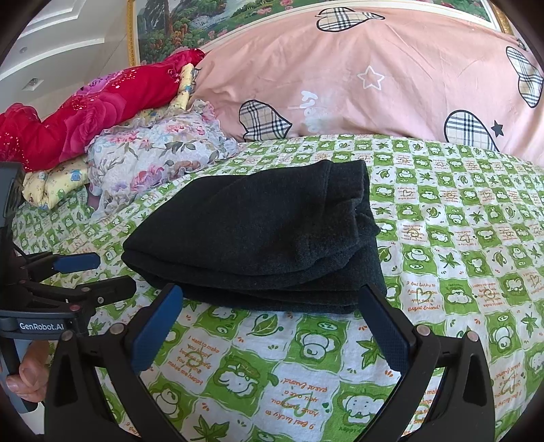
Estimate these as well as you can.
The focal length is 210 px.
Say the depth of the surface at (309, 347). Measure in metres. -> 0.125 m
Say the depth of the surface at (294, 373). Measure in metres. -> 0.109 m
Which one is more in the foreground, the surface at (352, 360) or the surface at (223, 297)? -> The surface at (352, 360)
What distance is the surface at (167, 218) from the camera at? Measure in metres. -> 0.194 m
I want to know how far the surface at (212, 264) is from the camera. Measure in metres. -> 0.143 m
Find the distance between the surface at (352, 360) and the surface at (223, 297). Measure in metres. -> 0.110 m
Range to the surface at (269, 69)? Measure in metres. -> 0.433 m
